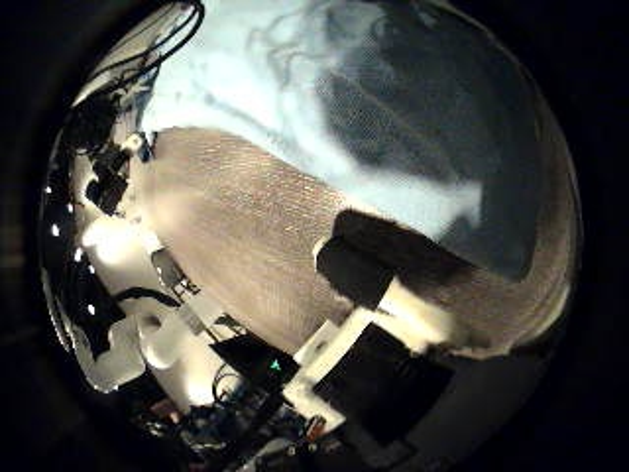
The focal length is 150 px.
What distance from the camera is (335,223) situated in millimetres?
66

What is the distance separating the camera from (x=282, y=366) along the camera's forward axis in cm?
30.8

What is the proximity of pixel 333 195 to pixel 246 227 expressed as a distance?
2.52 inches

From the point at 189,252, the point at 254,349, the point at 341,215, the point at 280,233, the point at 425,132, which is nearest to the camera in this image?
the point at 425,132

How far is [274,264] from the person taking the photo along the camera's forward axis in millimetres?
98

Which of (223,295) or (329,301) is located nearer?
(329,301)

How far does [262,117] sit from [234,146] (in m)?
0.033

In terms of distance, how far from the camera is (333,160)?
50 millimetres

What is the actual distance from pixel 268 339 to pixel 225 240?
168 mm

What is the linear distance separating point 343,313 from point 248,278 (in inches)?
3.37

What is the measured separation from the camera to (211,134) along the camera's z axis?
0.255 feet

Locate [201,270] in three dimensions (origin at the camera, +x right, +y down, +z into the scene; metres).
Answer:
(-0.168, 0.059, 0.194)

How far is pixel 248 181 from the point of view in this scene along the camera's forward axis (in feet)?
0.259

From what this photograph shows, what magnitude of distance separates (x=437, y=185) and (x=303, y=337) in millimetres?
159

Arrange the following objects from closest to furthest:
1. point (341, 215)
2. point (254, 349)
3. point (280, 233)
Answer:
1. point (341, 215)
2. point (280, 233)
3. point (254, 349)

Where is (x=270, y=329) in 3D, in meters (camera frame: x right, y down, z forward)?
(-0.049, 0.121, 0.160)

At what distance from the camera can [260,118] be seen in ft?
0.166

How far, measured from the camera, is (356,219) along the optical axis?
61 mm

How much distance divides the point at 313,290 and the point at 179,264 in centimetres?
37.5

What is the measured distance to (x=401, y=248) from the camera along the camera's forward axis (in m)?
0.056

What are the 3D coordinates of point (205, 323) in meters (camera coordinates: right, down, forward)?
(-0.291, 0.254, 0.315)

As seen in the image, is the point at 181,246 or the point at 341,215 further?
the point at 181,246
